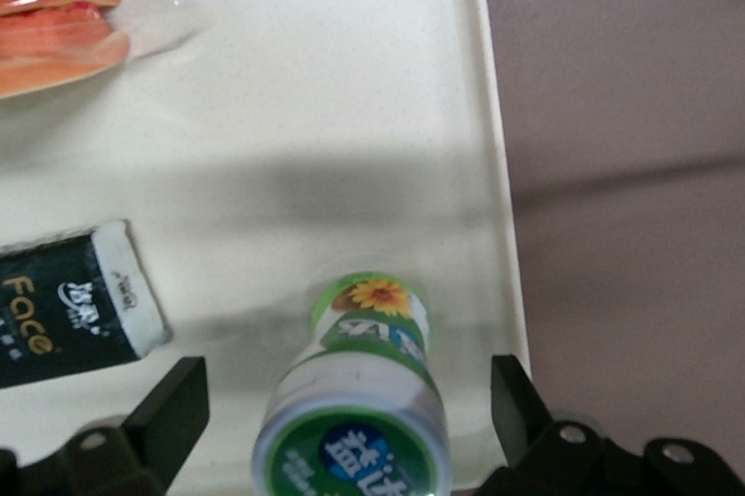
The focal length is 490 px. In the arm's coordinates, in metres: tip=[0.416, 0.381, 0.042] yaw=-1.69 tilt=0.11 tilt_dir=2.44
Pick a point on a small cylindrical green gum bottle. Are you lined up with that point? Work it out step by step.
Small cylindrical green gum bottle: pixel (355, 423)
Where the gripper would land: (353, 360)
Gap right in the picture: about 0.005 m
Gap up in the picture: about 0.004 m
Picture right, in the arm's axes = (cos(yaw), sin(yaw)) = (cos(-1.69), sin(-1.69)) = (-0.119, -0.993)
Picture up, in the arm's axes = (-sin(yaw), cos(yaw)) = (0.993, -0.119)
Move = gap right * picture right + gap up * picture up = 0.005 * (-0.119, -0.993) + 0.004 * (0.993, -0.119) = (0.003, -0.005) m
New position = tip + move = (0.416, 0.381) + (0.003, -0.005) = (0.419, 0.376) m
Length of the move = sqrt(0.003^2 + (-0.005)^2) = 0.006 m
Lined up (within 0.02 m)? 0.006 < 0.02, so yes
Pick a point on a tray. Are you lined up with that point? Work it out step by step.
Tray: pixel (312, 141)
Where the gripper would land: (353, 360)
Gap right in the picture: about -0.021 m
Gap up in the picture: about 0.064 m
Picture right, in the arm's axes = (cos(yaw), sin(yaw)) = (cos(-1.69), sin(-1.69)) = (-0.119, -0.993)
Picture up, in the arm's axes = (-sin(yaw), cos(yaw)) = (0.993, -0.119)
Move = gap right * picture right + gap up * picture up = -0.021 * (-0.119, -0.993) + 0.064 * (0.993, -0.119) = (0.066, 0.013) m
New position = tip + move = (0.416, 0.381) + (0.066, 0.013) = (0.482, 0.394) m
Length of the move = sqrt(0.066^2 + 0.013^2) = 0.067 m
Lined up (within 0.02 m)? 0.067 >= 0.02, so no
